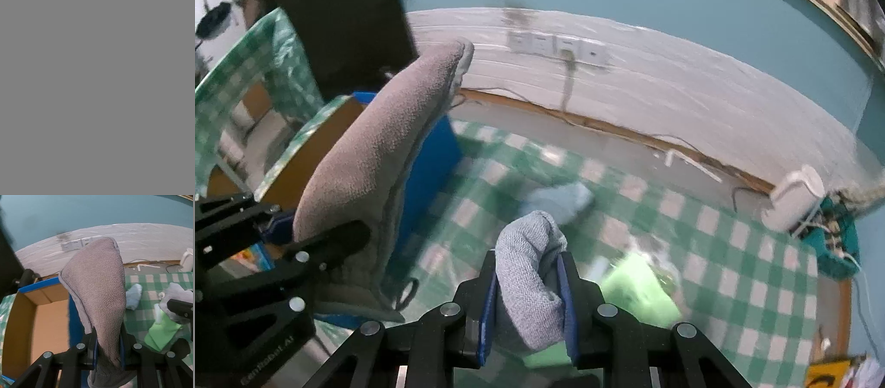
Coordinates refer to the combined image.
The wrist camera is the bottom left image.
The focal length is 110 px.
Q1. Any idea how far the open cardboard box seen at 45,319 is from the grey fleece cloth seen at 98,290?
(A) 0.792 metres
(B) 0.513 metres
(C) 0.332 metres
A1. C

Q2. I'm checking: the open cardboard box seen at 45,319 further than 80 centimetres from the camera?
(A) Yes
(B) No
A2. B

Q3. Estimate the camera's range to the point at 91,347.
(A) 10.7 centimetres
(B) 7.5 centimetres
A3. B

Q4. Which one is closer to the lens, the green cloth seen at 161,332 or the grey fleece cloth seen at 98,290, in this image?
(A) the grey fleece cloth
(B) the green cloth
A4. A

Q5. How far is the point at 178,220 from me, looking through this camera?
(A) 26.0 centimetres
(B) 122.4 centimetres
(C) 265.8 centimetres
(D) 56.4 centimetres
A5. D

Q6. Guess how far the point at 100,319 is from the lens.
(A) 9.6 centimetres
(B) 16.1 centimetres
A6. A

